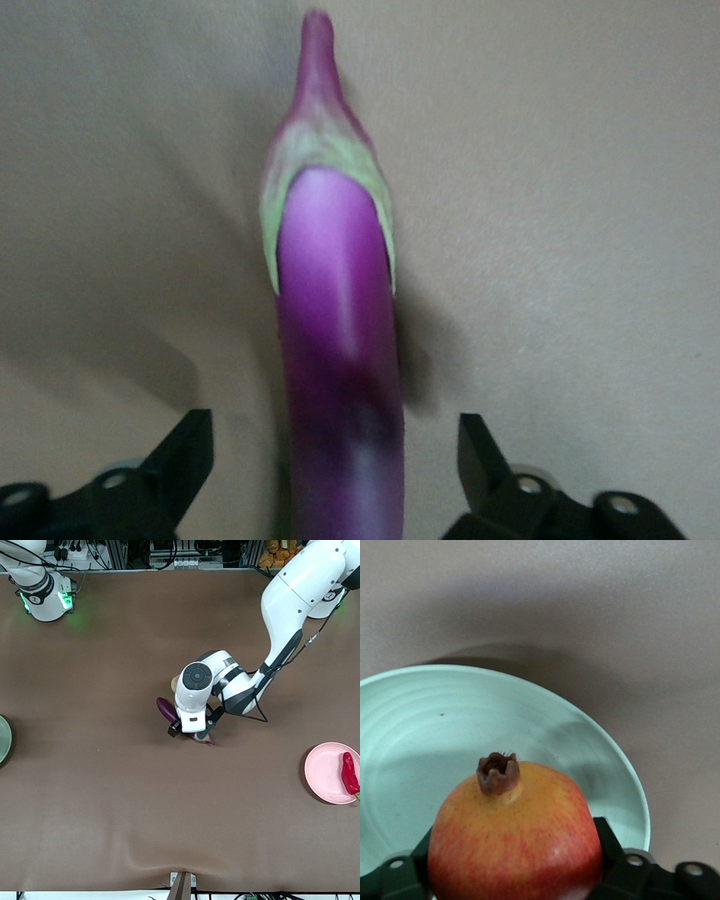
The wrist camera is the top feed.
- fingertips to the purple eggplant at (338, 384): 2.4 inches
